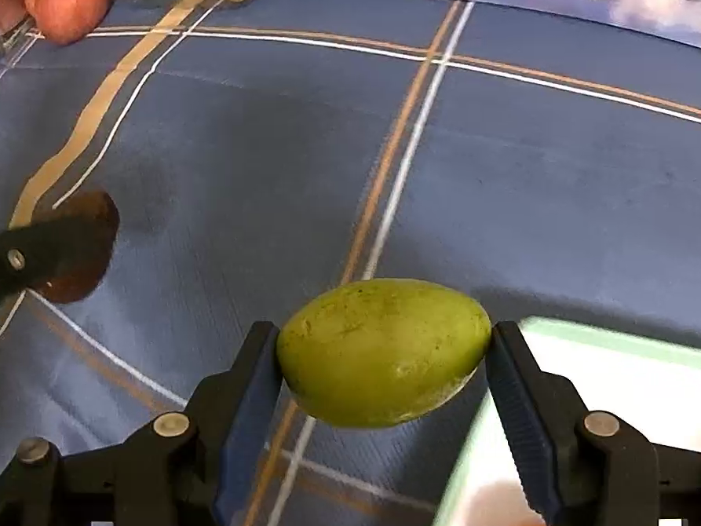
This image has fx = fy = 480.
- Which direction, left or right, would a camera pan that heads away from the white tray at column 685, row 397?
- left
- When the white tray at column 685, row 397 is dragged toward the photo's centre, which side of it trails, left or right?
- right
